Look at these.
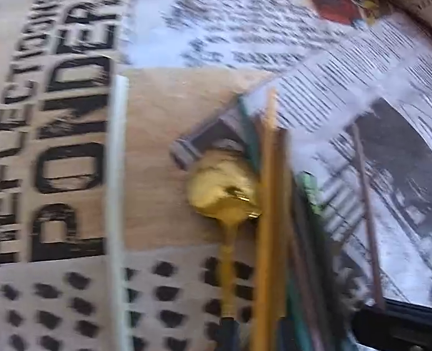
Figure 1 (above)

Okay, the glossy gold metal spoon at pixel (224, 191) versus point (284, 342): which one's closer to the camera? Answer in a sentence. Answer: It looks like point (284, 342) is nearer.
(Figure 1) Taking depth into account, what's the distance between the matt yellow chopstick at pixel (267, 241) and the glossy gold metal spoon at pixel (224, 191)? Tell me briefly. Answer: Best guess: 32 mm.
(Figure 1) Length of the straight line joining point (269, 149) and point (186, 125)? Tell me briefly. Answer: Close to 45 mm.
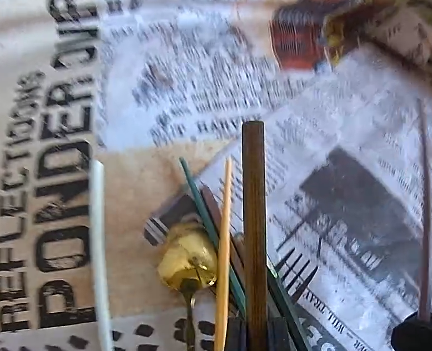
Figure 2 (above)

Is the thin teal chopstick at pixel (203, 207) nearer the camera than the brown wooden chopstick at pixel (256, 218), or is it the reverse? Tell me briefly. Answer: The brown wooden chopstick, by the look of it.
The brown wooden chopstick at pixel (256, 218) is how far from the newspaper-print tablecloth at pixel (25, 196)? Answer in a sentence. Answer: The distance is about 169 mm.
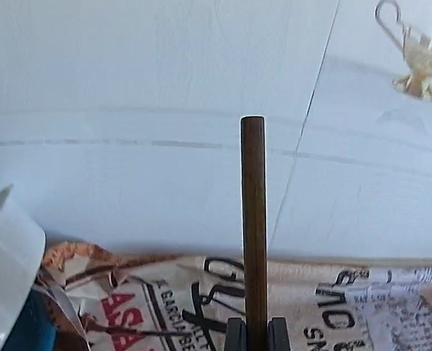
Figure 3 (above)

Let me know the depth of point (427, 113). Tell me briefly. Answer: Roughly 282 mm.
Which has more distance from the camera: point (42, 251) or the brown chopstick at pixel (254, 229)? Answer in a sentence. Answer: That's point (42, 251).
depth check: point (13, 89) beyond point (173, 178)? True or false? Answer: False.
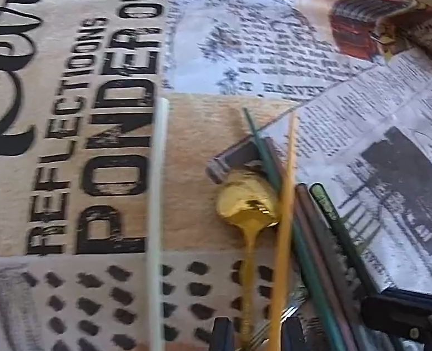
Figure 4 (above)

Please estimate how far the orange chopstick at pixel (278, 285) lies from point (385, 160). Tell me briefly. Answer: Estimated: 125 mm.
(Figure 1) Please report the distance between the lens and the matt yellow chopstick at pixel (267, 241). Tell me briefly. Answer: About 145 mm.
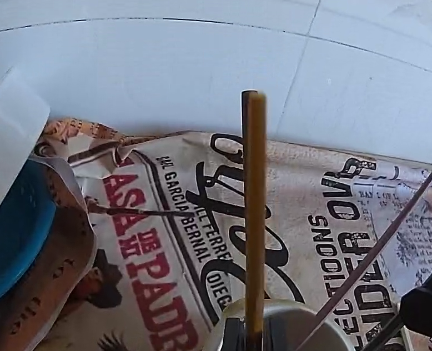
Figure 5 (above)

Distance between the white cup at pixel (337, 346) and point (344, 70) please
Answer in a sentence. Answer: That's roughly 251 mm.
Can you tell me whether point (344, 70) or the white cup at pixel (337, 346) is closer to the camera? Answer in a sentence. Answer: The nearer one is the white cup at pixel (337, 346).
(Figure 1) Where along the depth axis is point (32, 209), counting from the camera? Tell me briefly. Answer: 145 mm, roughly.
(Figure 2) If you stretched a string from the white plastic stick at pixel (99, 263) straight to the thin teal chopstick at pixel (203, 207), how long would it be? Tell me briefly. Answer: Just about 70 mm.
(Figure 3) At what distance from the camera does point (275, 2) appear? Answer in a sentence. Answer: The depth is 230 mm.
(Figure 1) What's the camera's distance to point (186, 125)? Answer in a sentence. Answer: The camera is 179 mm from point (186, 125).
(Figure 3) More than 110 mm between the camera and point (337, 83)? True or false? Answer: True.
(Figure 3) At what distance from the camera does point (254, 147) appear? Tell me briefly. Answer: About 103 mm.
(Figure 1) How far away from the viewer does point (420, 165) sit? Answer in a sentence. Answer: It's about 198 mm away.
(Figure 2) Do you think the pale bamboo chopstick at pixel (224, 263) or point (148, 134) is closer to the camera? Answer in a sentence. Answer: The pale bamboo chopstick at pixel (224, 263) sits closer.
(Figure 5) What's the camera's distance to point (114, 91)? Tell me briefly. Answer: 306 mm from the camera.
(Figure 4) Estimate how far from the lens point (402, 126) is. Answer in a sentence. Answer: I'd estimate 241 mm.
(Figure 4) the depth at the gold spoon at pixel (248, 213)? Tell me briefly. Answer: About 174 mm from the camera.
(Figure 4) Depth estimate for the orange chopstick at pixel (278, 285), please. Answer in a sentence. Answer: It's about 155 mm away.
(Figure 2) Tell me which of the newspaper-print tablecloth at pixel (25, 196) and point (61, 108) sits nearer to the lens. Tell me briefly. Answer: Going with the newspaper-print tablecloth at pixel (25, 196).
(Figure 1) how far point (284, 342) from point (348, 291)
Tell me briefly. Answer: ~73 mm
